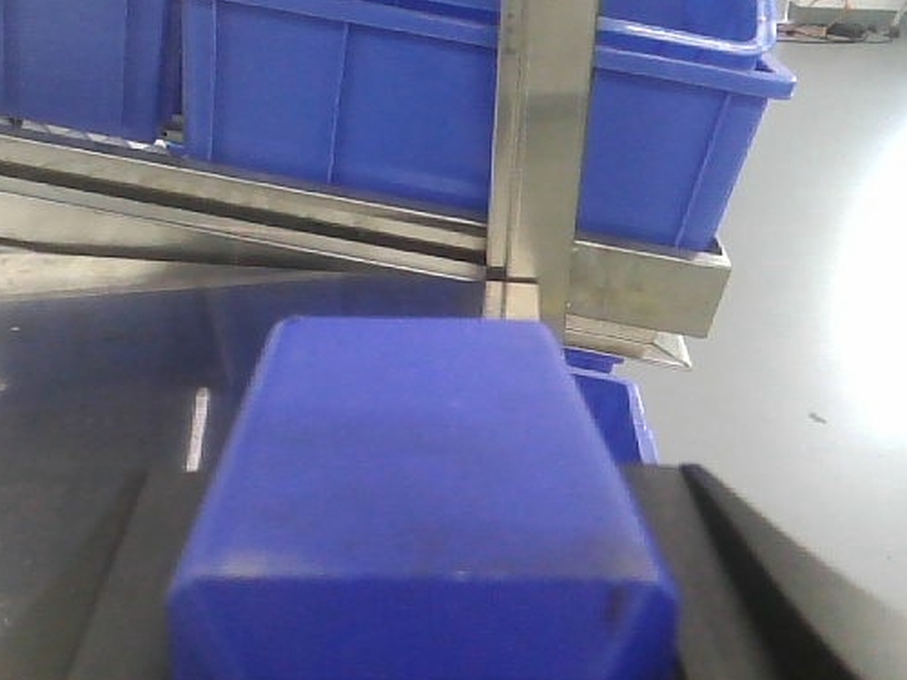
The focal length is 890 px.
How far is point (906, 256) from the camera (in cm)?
241.2
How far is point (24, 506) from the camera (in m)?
0.451
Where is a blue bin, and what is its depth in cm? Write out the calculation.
Position in the image: (419, 566)
Edges: (191, 534), (646, 534)
Apparent span = 646 - 191 = 455 px
Real span ≈ 3.9 cm
Depth = focal length × real span / apparent span = 890 × 3.9 / 455 = 7.6 cm
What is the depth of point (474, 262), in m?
0.708
